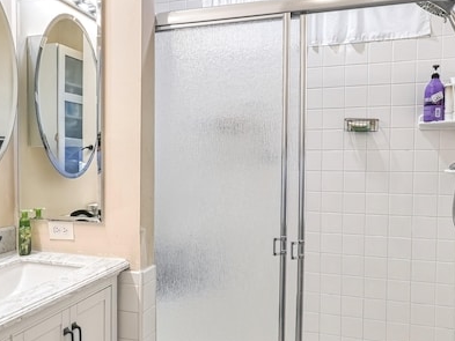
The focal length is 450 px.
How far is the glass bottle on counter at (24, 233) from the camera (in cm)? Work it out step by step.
Edges: (24, 210), (24, 255)
Real size ≈ 19.9 cm
Apparent size = 255 − 210 = 45 px
Distance = focal length × real size ÷ apparent size = 450 × 19.9 ÷ 45 = 199.0 cm
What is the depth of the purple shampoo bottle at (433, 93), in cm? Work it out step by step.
Edges: (434, 64), (433, 121)
Real size ≈ 30.6 cm
Apparent size = √((434 − 433)² + (121 − 64)²) = 57 px
Distance = focal length × real size ÷ apparent size = 450 × 30.6 ÷ 57 = 241.6 cm
